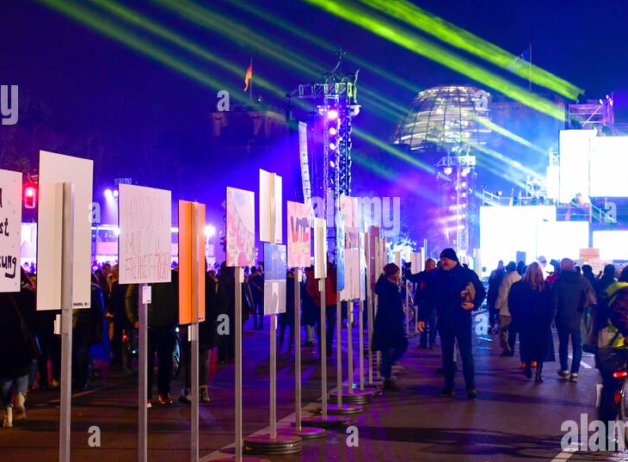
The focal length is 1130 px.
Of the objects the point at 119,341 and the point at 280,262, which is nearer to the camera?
the point at 119,341

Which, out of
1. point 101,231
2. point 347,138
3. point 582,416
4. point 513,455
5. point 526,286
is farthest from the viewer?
point 347,138

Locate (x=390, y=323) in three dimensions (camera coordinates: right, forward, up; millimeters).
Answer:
(1203, 17865, -1454)

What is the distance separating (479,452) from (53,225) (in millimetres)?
5644

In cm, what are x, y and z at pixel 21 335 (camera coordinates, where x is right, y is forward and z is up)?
(-343, 1338, -123)

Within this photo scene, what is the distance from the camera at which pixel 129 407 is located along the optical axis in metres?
15.9

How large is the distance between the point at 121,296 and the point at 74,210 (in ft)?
39.4

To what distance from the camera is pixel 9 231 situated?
6977mm

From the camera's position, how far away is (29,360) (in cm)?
1365

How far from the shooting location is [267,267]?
17199 mm

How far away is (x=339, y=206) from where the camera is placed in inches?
662

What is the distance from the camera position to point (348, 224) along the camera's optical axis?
663 inches

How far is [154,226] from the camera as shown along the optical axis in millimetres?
9225

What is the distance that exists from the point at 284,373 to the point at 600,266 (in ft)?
110

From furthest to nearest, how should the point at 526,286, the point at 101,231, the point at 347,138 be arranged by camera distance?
1. the point at 347,138
2. the point at 101,231
3. the point at 526,286

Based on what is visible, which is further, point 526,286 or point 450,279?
point 526,286

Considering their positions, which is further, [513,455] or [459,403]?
[459,403]

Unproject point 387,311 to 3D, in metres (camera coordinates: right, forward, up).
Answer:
(1.15, 17.71, -1.27)

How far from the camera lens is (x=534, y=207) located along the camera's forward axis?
6004 cm

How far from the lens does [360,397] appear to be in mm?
16114

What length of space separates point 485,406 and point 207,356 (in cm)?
438

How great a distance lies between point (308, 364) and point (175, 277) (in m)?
6.42

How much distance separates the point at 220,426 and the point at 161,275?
492 cm
